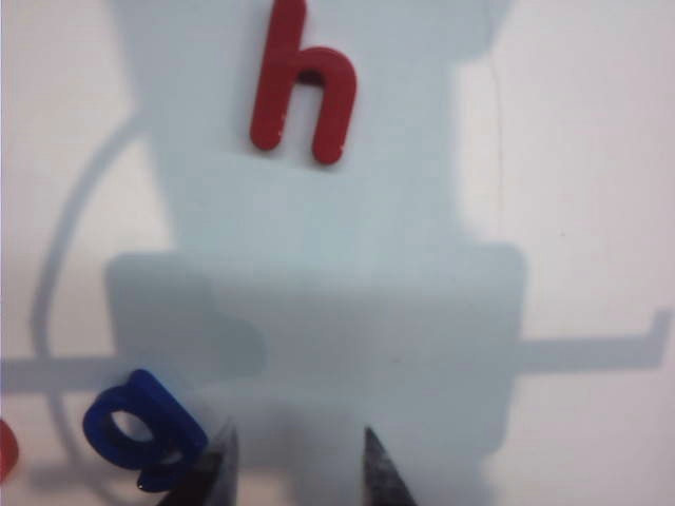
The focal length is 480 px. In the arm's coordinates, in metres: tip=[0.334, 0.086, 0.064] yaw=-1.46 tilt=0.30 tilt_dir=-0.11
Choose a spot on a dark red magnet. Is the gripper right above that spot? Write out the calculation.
Dark red magnet: pixel (327, 67)
Spot straight below the gripper: (304, 359)
Error right in the picture ≈ 0.006 m
Error up in the picture ≈ 0.072 m
Picture right, in the arm's axes = (cos(yaw), sin(yaw)) = (cos(-1.46), sin(-1.46)) = (0.111, -0.994)
Picture up, in the arm's axes = (-sin(yaw), cos(yaw)) = (0.994, 0.111)
Move = error right × picture right + error up × picture up = 0.006 × (0.111, -0.994) + 0.072 × (0.994, 0.111) = (0.072, 0.002) m
New position = tip + move = (0.334, 0.086) + (0.072, 0.002) = (0.406, 0.088) m
Distance to move = √(0.072² + 0.002²) = 0.072 m
Lined up (within 0.02 m)? 0.072 ≥ 0.02, so no
